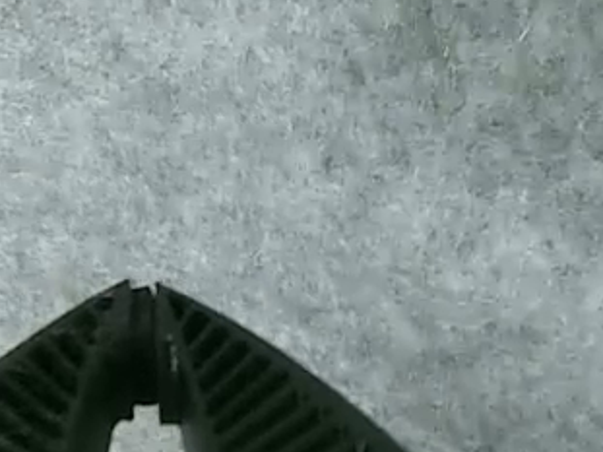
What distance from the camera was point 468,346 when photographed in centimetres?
17.2

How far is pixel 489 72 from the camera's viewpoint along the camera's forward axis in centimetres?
16.2

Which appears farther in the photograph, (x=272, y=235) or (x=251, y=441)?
(x=272, y=235)

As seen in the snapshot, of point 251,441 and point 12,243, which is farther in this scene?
point 12,243

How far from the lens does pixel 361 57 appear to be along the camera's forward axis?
0.163m

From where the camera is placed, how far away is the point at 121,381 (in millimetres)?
119

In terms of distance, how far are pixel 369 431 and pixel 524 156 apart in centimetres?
7.8

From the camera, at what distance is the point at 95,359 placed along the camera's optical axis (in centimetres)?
11.0

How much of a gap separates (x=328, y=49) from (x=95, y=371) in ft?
0.263

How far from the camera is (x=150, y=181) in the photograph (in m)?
0.170

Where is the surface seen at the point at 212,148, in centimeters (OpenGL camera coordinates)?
(-1.7, 1.5, -16.8)

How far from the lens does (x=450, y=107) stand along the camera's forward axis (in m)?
0.163

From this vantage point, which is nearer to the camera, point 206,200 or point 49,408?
point 49,408

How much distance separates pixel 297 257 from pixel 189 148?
0.097ft

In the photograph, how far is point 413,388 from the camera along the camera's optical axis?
0.175 meters

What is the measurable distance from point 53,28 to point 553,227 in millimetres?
101

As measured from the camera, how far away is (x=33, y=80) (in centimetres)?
16.8

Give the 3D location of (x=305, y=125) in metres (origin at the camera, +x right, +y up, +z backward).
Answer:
(0.001, 0.019, -0.166)

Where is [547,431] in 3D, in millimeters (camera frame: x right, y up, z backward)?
(46, -38, -174)

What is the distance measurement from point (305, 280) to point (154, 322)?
0.171 ft
